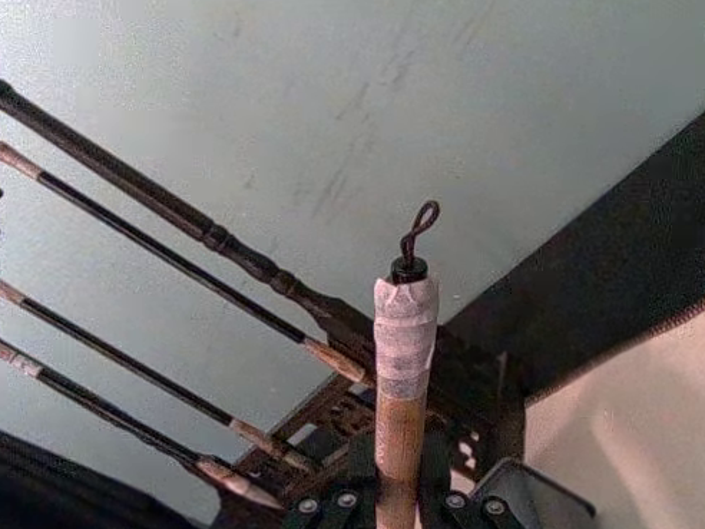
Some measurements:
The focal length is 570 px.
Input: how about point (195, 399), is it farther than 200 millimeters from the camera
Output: yes
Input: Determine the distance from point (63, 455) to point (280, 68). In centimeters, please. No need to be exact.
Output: 91 centimeters
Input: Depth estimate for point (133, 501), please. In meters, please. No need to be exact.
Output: 1.03 meters
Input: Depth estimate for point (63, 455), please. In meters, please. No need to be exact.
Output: 1.02 meters
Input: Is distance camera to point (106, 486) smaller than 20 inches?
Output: no
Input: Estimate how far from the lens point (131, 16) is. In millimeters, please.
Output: 413 millimeters
